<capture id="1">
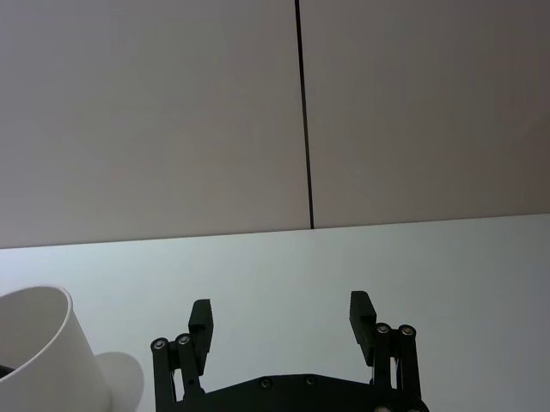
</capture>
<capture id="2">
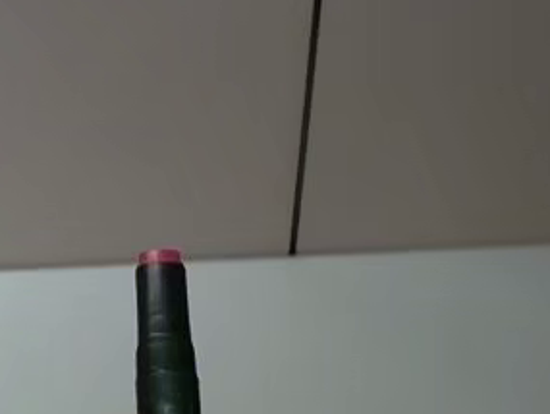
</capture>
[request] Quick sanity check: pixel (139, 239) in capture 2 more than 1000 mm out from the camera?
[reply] no
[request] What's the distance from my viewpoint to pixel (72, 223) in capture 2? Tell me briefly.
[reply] It's roughly 473 mm from the lens.
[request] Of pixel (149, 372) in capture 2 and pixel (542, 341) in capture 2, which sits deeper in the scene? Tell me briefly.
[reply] I think pixel (542, 341) in capture 2.
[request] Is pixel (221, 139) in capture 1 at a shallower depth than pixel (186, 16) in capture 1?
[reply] no
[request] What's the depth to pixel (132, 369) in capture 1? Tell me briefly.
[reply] Somewhere near 320 mm.
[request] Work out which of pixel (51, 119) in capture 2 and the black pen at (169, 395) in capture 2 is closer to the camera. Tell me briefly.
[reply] The black pen at (169, 395) in capture 2 is the nearer one.
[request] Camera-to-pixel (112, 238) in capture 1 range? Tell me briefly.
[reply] The depth is 512 mm.
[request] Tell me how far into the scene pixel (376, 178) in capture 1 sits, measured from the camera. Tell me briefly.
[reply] 426 mm.
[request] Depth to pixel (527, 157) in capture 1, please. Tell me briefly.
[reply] I'd estimate 399 mm.
